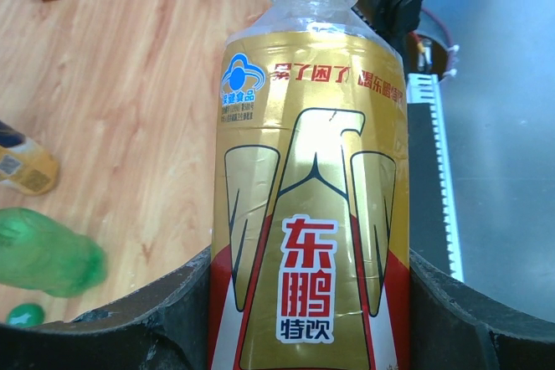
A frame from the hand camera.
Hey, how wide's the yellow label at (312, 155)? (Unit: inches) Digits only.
2.2
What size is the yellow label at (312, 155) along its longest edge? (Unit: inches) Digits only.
3.4
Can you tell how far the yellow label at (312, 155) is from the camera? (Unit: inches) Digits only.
3.7
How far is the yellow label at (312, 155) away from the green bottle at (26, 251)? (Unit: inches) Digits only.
11.0
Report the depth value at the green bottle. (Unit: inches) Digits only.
10.5
